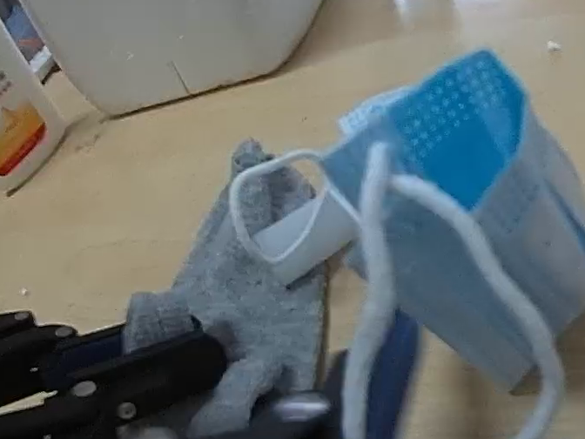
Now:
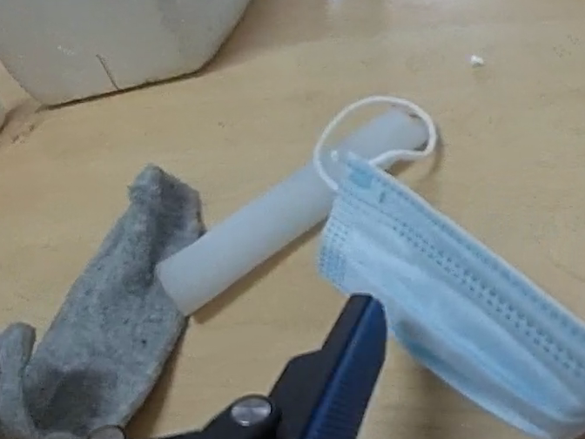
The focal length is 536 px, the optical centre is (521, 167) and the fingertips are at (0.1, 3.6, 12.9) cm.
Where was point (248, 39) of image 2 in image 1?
[319, 43]
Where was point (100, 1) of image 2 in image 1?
[174, 5]
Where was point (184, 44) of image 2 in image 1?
[260, 46]
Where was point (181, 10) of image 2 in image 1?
[259, 13]
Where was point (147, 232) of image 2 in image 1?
[264, 193]
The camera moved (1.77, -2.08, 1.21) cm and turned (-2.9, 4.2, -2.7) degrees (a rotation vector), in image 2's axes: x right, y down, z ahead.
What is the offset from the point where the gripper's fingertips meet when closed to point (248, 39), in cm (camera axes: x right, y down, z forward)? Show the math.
Match in image 1: (319, 43)
Lens distortion: too large to triangulate
Depth by eye ≈ 25.8 cm
Right of the camera ≈ -14.9 cm
Down from the camera ≈ -6.9 cm
From the fingertips = (right, down, depth) - fingertips = (-14.9, -6.9, 25.8) - (0.1, 3.6, 12.9) = (-15.0, -10.5, 12.9) cm
Between the fingers? no
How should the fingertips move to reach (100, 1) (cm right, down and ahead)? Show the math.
Match in image 1: (174, 5)
Lens distortion: too large to triangulate
Depth by eye ≈ 19.5 cm
Right of the camera ≈ -21.0 cm
Down from the camera ≈ -8.3 cm
From the fingertips = (right, down, depth) - fingertips = (-21.0, -8.3, 19.5) - (0.1, 3.6, 12.9) = (-21.1, -11.9, 6.6) cm
Between the fingers? no
